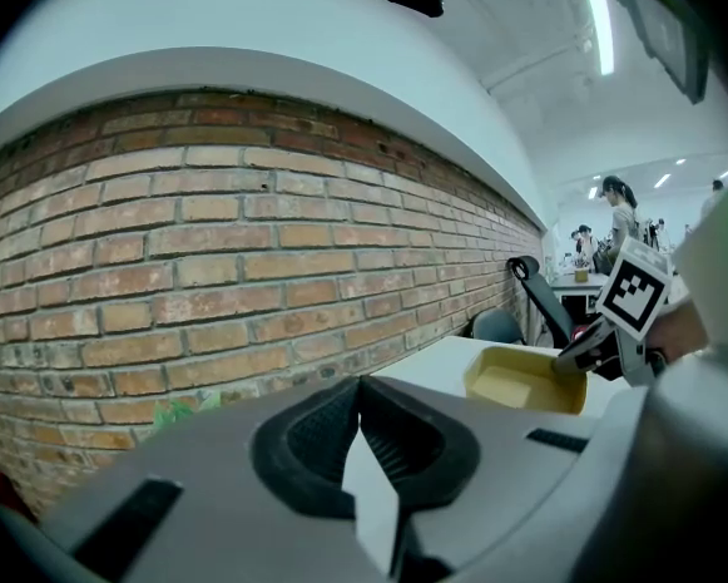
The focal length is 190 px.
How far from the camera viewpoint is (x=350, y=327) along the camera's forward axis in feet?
1.378

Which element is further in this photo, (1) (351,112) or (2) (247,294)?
(1) (351,112)

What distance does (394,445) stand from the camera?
77mm

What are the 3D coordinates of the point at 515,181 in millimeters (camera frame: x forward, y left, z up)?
(967, -1027, 733)

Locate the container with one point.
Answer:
[525,379]

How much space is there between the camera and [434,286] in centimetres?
59.1

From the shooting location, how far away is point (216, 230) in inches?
10.81

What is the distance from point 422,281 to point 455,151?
0.528m

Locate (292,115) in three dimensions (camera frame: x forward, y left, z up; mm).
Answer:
(339, 171, 427)

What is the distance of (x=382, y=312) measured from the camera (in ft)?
1.546

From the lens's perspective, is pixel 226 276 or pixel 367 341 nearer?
pixel 226 276

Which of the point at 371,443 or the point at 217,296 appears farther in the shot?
the point at 217,296

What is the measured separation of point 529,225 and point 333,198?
2.312 m

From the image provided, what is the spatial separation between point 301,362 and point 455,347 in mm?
425

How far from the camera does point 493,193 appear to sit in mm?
982

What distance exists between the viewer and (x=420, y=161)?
58.5 cm

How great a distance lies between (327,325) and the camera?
0.391m
